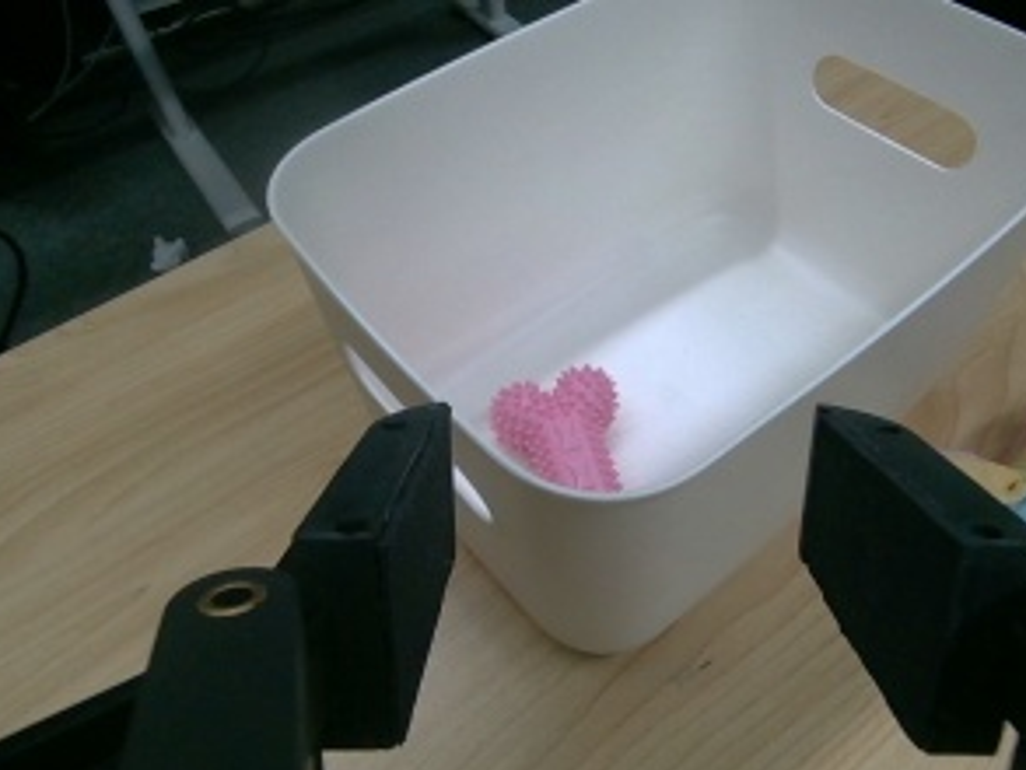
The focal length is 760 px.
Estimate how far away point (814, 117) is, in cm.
36.2
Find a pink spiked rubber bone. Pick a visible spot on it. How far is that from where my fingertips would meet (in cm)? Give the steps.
Where the fingertips would meet: at (622, 471), depth ≈ 11.4 cm
Pink spiked rubber bone: at (555, 421), depth ≈ 32.6 cm
Forward = object depth - fingertip depth = 32.6 - 11.4 = 21.2 cm
Right of the fingertips ≈ -1.1 cm
Down from the fingertips ≈ -0.7 cm
Straight-line distance = √(forward² + right² + down²) = √(21.2² + (-1.1)² + (-0.7)²) = 21.2 cm
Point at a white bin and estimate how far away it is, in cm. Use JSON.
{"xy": [604, 201], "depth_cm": 38.0}
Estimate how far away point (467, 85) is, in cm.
29.0
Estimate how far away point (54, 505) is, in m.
0.348
